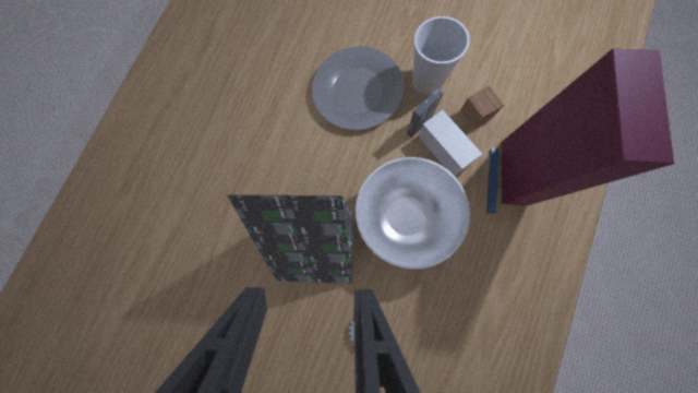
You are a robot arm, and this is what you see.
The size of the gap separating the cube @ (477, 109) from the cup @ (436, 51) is 4.4 cm.
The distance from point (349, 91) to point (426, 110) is 15.2 cm.
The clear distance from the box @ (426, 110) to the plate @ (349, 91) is 3.7 cm.
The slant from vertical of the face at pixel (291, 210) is 30 deg.
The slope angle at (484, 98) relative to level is 0 deg.
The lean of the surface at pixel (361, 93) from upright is 90 deg.
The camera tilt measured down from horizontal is 78 deg.
